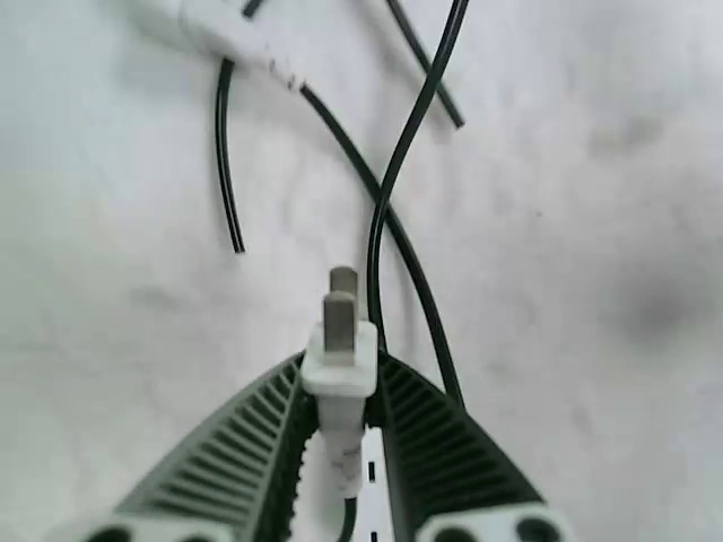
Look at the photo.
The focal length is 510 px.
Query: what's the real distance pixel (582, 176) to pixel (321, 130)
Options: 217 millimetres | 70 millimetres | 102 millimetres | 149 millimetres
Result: 102 millimetres
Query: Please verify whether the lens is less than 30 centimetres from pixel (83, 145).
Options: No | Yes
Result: Yes
